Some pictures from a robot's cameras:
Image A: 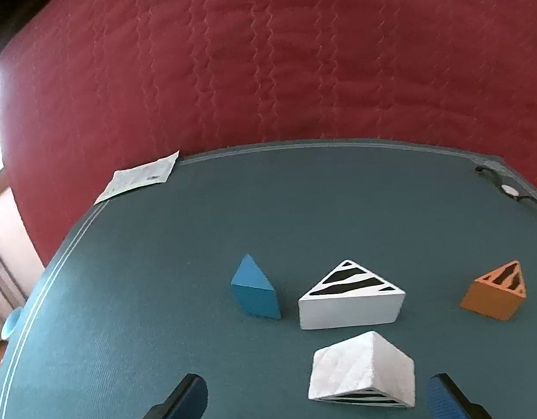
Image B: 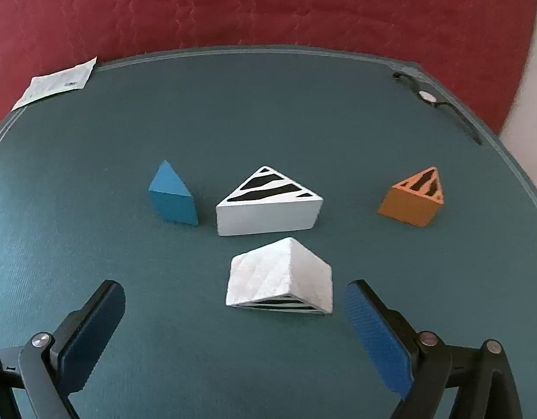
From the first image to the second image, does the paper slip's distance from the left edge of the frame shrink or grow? shrink
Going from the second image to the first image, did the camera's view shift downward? no
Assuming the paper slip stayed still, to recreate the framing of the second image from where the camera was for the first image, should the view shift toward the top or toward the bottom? toward the bottom
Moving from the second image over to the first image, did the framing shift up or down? up
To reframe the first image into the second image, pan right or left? right
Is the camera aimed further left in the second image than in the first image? no
